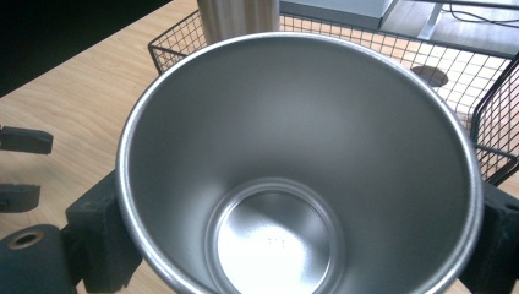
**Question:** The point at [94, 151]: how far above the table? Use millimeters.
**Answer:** 0 mm.

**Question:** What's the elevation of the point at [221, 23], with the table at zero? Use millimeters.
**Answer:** 113 mm.

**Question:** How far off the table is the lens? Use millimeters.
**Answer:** 234 mm.

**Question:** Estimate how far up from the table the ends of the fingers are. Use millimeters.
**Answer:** 144 mm.

